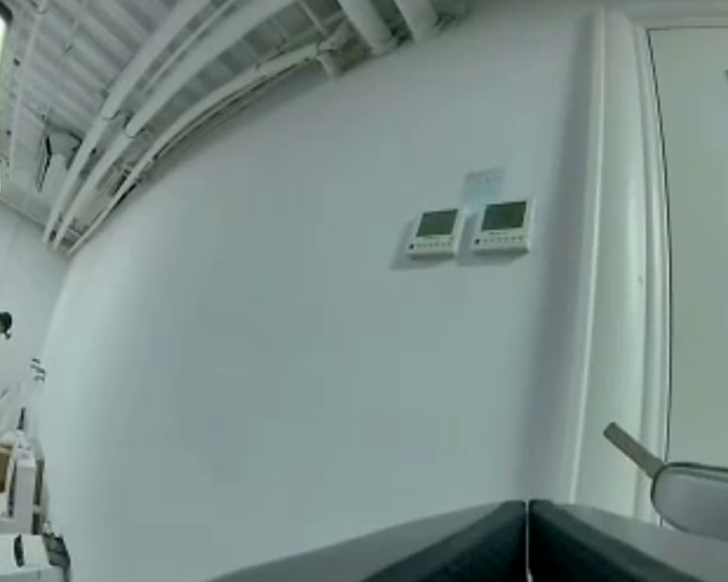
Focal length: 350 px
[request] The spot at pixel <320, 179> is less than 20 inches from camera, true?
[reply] no
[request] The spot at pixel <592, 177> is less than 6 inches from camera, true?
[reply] no
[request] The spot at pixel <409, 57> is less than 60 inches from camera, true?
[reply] yes
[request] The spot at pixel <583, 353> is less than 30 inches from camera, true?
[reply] yes
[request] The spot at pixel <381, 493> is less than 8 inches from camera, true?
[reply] no
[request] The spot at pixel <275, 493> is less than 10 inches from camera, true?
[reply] no
